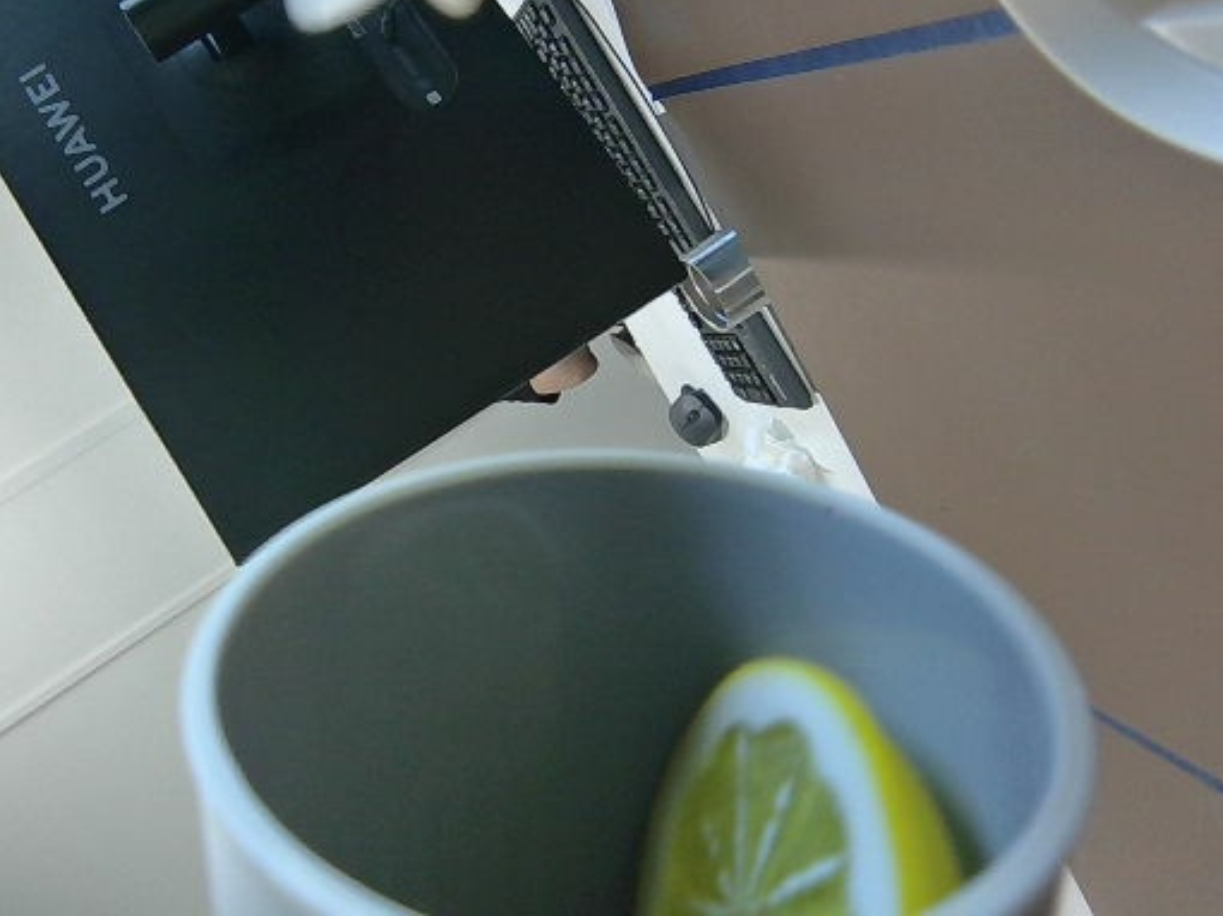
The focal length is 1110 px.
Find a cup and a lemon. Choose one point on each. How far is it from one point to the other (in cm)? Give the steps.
Cup: at (452, 727), depth ~ 14.1 cm
Lemon: at (787, 811), depth ~ 13.5 cm
Difference in the image plane ~ 4.2 cm
Depth difference = 14.1 - 13.5 = 0.6 cm
Straight-line distance = sqrt(difference in the image plane**2 + depth difference**2) = sqrt(4.2**2 + 0.6**2) = 4.2 cm
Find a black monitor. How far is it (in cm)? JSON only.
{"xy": [284, 221], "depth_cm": 65.8}
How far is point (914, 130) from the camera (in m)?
0.447
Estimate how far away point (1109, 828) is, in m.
0.685
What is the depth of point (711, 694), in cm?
15.3
